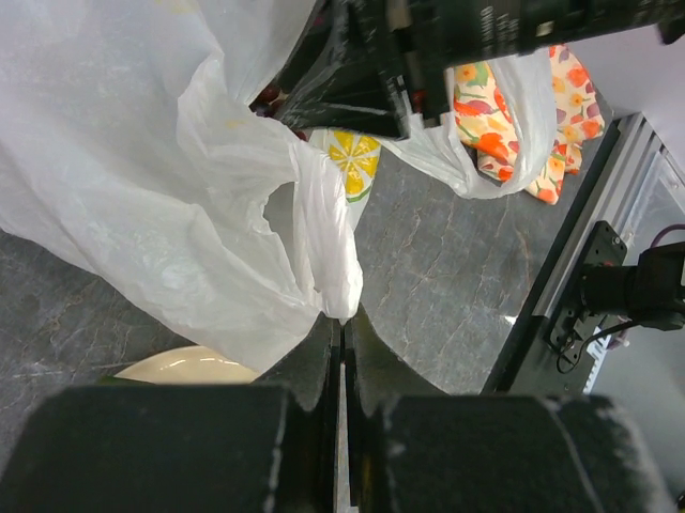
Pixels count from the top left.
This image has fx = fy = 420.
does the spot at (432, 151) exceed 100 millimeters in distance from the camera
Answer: yes
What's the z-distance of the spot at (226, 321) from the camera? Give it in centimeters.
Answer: 21.1 centimeters
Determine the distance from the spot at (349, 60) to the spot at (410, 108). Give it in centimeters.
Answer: 4.0 centimeters
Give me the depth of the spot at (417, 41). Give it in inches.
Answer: 6.5 inches
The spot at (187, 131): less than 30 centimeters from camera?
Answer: yes
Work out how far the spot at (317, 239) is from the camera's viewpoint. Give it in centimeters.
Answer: 13.1 centimeters
